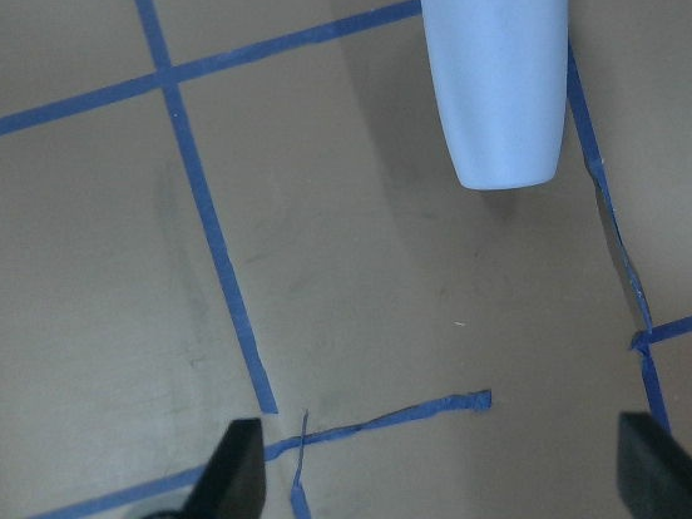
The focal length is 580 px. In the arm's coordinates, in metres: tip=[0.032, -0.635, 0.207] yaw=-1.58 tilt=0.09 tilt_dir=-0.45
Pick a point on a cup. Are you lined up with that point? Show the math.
Cup: pixel (495, 24)
Where the gripper would land: (401, 308)
Offset right in the picture ≈ 0.046 m
Offset up in the picture ≈ 0.153 m
Picture right, in the arm's axes = (cos(yaw), sin(yaw)) = (cos(-1.58), sin(-1.58)) = (-0.009, -1.000)
Picture up, in the arm's axes = (-sin(yaw), cos(yaw)) = (1.000, -0.009)
Move = offset right * picture right + offset up * picture up = 0.046 * (-0.009, -1.000) + 0.153 * (1.000, -0.009) = (0.153, -0.047) m
New position = tip + move = (0.032, -0.635) + (0.153, -0.047) = (0.185, -0.682) m
Distance to move = sqrt(0.153^2 + (-0.047)^2) = 0.160 m
Lined up (within 0.02 m)? 0.160 >= 0.02, so no
